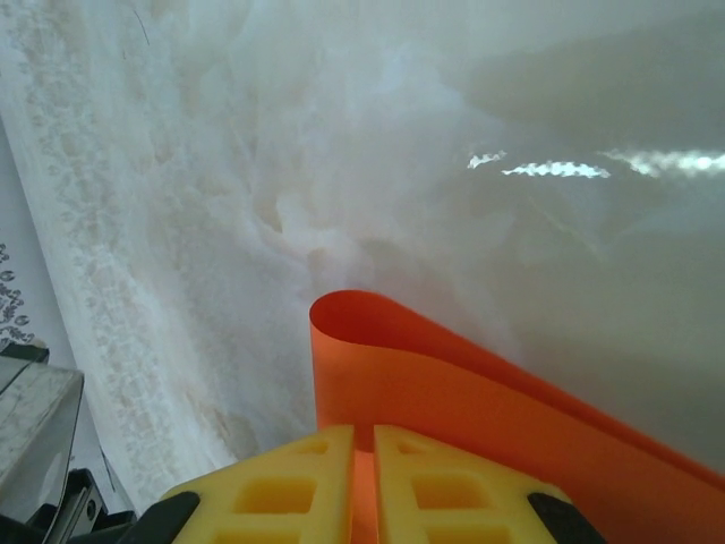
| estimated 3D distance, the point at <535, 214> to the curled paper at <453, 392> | 1.3 inches |
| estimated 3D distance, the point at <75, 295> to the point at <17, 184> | 8.2 inches |
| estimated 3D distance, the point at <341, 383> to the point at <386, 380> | 0.4 inches |
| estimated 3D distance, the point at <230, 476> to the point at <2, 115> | 22.8 inches |
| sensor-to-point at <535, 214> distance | 2.6 inches |
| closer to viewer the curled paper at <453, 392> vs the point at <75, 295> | the curled paper at <453, 392> |
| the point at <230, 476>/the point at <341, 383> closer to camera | the point at <230, 476> |
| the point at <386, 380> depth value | 3.3 inches |
